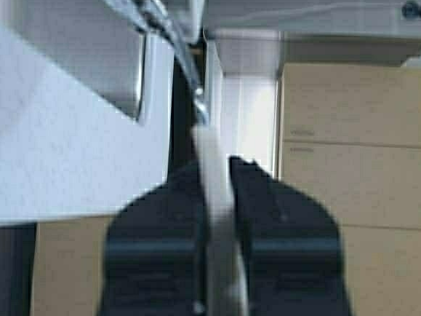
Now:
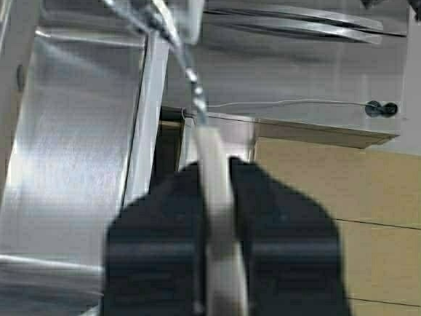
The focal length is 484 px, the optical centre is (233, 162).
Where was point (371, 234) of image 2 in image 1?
[415, 154]
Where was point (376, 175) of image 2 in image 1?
[416, 92]
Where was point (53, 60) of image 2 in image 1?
out of view
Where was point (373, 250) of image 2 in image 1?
[418, 172]
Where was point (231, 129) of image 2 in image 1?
[255, 54]
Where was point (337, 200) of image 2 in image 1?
[375, 122]
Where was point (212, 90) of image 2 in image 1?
[232, 8]
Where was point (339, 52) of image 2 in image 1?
out of view
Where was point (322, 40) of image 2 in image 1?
out of view
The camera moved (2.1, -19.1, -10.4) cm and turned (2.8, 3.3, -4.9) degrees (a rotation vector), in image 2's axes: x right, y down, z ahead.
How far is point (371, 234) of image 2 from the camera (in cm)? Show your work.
In image 1: (415, 154)
Lens distortion: small
Corrected for the turn = (415, 154) rotated by (-2.8, -3.3, 4.9) degrees = (383, 192)
Shift in y = 192 - 234 = -42 px
Pixels from centre = 192 - 162 = 30 px
Depth = (focal length * move down - pixels from centre * move ahead) / shift = (484 * (-19.1) - 30 * (-10.4)) / (-42) = (-9244.4 - (-312)) / (-42) = -8932.4 / (-42) = 212.7 cm
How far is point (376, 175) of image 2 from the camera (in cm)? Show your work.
In image 1: (416, 92)
Lens distortion: small
Corrected for the turn = (416, 92) rotated by (-2.8, -3.3, 4.9) degrees = (388, 131)
Shift in y = 131 - 175 = -44 px
Pixels from centre = 131 - 162 = -31 px
Depth = (focal length * move down - pixels from centre * move ahead) / shift = (484 * (-19.1) - (-31) * (-10.4)) / (-44) = (-9244.4 - 322.4) / (-44) = -9566.8 / (-44) = 217.4 cm
